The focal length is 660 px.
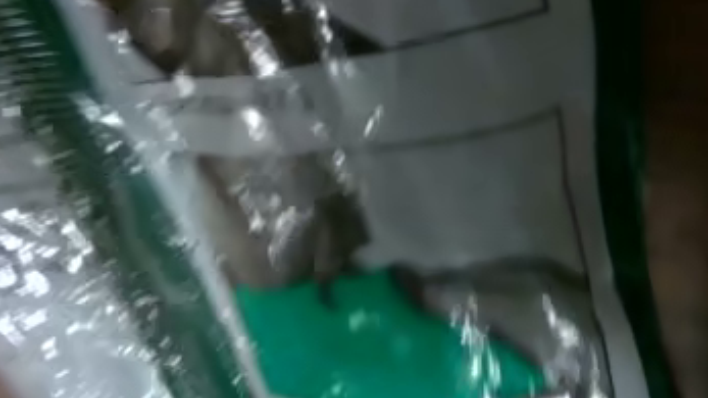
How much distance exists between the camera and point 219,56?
8.0cm

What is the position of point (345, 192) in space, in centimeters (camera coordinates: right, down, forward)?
(-0.1, -0.1, 8.1)

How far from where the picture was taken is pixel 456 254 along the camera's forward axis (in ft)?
0.261

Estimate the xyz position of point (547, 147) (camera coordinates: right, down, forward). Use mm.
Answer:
(22, -6, 73)

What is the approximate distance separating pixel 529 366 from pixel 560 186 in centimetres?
2.5

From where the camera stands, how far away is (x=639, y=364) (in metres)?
0.083

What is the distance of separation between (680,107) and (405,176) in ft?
0.105

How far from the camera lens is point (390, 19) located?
0.070 m

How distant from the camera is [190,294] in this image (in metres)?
0.104

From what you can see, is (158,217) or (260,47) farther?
(158,217)

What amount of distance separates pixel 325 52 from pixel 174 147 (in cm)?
2.7

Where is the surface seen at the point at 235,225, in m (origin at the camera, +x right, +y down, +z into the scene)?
(-0.015, 0.004, 0.090)

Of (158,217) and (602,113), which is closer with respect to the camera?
(602,113)

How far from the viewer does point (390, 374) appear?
9.2 cm

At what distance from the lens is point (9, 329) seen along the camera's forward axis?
13.3 cm

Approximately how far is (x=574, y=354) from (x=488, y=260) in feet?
0.058

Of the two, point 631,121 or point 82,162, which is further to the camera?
point 82,162

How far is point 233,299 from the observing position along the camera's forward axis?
97 mm

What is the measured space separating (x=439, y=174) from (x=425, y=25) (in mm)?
17

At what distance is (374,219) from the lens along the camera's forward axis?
0.268 feet

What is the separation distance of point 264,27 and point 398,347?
0.144 feet
